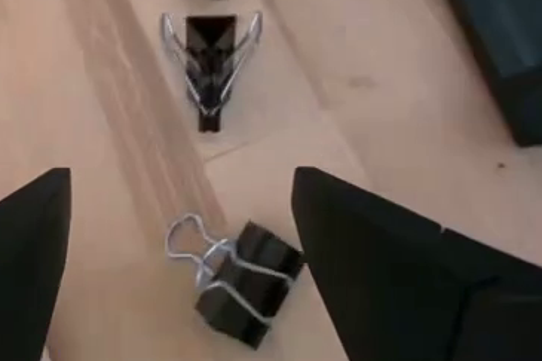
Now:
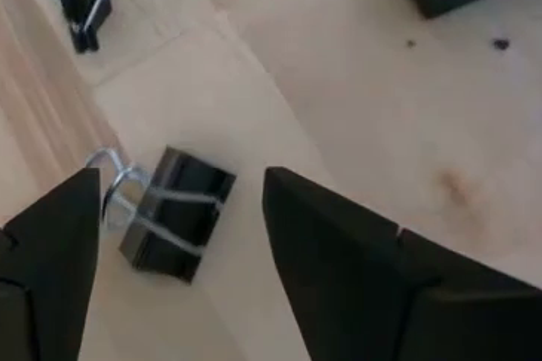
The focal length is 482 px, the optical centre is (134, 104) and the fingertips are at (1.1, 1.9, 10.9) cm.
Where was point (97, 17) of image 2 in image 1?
[222, 104]
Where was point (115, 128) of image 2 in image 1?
[220, 201]
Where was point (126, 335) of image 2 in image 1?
out of view
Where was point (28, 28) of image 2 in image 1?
[153, 99]
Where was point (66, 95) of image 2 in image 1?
[180, 165]
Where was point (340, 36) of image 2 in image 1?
[434, 150]
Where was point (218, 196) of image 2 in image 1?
[290, 274]
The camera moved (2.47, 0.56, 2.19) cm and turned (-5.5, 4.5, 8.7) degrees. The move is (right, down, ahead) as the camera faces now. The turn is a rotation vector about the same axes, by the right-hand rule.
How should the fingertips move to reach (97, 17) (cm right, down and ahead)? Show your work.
In image 1: (222, 104)
Lens distortion: small
Corrected for the turn = (222, 104) rotated by (5.5, -4.5, -8.7) degrees = (179, 48)
Disparity in x = 179 - 97 = 82 px
Pixels from centre = 179 - 134 = 45 px
Depth = (focal length · move right - pixels from centre · move ahead) / disparity = (482 · 2.47 - 45 · 2.19) / 82 = (1190.54 - 98.55) / 82 = 1091.99 / 82 = 13.3 cm
Right of the camera = (x - centre x) · depth / focal length = (97 - 134) · 13.3 / 482 = -1.0 cm
Down from the camera = (y - centre y) · depth / focal length = (17 - 104) · 13.3 / 482 = -2.4 cm
Offset = (right, down, depth) - fingertips = (-1.0, -2.4, 13.3) - (1.1, 1.9, 10.9) = (-2.1, -4.3, 2.4) cm
Would closing now pinch that exact spot? no
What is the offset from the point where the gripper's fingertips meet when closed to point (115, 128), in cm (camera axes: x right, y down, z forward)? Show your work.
In image 1: (220, 201)
Lens distortion: small
Corrected for the turn = (220, 201) rotated by (5.5, -4.5, -8.7) degrees = (190, 142)
Disparity in x = 190 - 115 = 75 px
Pixels from centre = 190 - 134 = 56 px
Depth = (focal length · move right - pixels from centre · move ahead) / disparity = (482 · 2.47 - 56 · 2.19) / 75 = (1190.54 - 122.64) / 75 = 1067.9 / 75 = 14.2 cm
Right of the camera = (x - centre x) · depth / focal length = (115 - 134) · 14.2 / 482 = -0.6 cm
Down from the camera = (y - centre y) · depth / focal length = (128 - 104) · 14.2 / 482 = 0.7 cm
Offset = (right, down, depth) - fingertips = (-0.6, 0.7, 14.2) - (1.1, 1.9, 10.9) = (-1.7, -1.2, 3.3) cm
Would closing now pinch that exact spot? no
